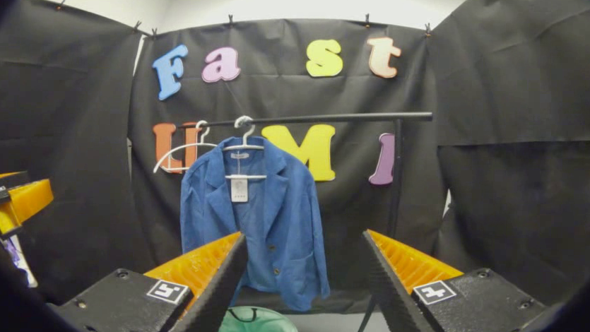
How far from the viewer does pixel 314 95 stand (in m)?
1.083

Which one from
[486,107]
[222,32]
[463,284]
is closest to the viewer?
[463,284]

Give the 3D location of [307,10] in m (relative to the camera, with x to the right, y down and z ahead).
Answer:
(0.075, -1.293, 1.298)

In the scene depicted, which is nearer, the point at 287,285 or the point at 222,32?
the point at 287,285

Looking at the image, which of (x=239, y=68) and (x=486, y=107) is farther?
(x=239, y=68)

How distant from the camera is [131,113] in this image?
107.9 cm

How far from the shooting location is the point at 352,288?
1.195 metres

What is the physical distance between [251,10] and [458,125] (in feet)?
5.471

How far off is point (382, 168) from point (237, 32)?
46.29 inches

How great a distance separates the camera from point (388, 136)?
3.430ft

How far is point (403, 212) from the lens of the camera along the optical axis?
109.0 centimetres

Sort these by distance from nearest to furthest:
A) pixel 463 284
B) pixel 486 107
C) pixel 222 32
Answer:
pixel 463 284 < pixel 486 107 < pixel 222 32

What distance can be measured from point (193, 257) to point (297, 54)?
3.950 feet

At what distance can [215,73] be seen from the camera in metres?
1.073

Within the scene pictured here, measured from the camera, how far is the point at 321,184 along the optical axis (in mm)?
1098

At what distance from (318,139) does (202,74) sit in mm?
749

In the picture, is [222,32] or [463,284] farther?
[222,32]

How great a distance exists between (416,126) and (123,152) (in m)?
1.602

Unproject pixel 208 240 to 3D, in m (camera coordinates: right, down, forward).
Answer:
(-0.273, 0.272, 0.649)

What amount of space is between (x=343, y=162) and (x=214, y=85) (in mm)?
815

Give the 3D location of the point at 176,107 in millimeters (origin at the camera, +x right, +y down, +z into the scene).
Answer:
(-662, -354, 1093)

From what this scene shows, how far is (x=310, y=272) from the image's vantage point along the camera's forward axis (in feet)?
2.263

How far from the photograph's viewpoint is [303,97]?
1085 mm
